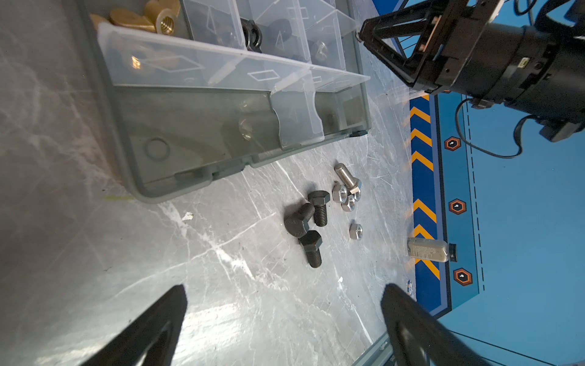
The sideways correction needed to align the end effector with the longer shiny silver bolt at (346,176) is 9.8 cm to the right.
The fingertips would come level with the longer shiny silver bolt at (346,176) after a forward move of 22.1 cm.
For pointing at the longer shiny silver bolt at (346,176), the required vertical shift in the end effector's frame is down.
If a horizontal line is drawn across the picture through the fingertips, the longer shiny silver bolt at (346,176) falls above it.
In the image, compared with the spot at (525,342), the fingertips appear higher.
